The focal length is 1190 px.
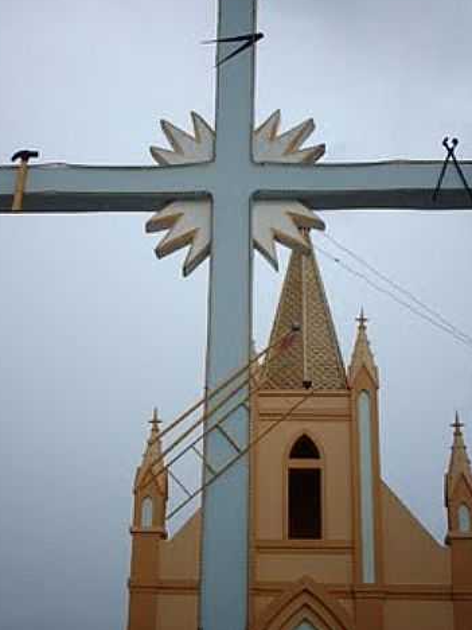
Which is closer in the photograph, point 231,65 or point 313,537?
point 231,65

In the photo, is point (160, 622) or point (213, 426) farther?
point (160, 622)

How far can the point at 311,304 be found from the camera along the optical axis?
1927 centimetres

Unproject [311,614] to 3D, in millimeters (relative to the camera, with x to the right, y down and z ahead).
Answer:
(1008, 4006, 15973)

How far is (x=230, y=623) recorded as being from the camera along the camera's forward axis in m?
5.68

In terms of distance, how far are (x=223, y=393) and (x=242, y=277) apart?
65 centimetres

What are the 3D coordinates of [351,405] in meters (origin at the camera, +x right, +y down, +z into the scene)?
(1.69, 1.33, 17.43)

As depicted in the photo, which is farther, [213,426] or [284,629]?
[284,629]

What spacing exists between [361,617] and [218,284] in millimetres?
10967

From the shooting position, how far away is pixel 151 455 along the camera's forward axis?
34.8 ft

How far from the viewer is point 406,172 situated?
6475 millimetres

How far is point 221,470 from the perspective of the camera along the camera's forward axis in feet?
19.3

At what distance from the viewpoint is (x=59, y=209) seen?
22.3ft

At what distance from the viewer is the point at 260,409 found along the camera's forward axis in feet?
56.2

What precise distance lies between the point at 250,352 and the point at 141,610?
10786 millimetres

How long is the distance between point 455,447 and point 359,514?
178cm

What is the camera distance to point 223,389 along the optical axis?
6013 mm

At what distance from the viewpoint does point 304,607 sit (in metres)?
16.0

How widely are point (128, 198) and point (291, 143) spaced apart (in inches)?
37.8

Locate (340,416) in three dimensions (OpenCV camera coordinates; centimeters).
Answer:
(154, 149, 1745)

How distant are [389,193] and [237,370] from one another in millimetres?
1324
